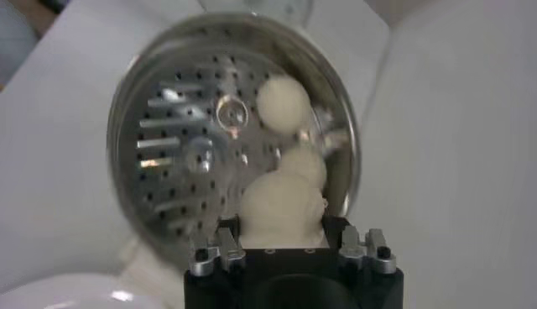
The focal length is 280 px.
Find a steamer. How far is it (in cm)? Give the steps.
Pixel: (180, 113)
Edge pixels: (110, 170), (345, 91)
Apparent size = √((345 - 110)² + (170 - 91)²) = 248 px
Actual size ≈ 29.2 cm
Depth = focal length · actual size / apparent size = 280 · 29.2 / 248 = 33.0 cm
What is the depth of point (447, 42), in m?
0.605
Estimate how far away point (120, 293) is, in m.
0.400
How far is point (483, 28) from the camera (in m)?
0.548
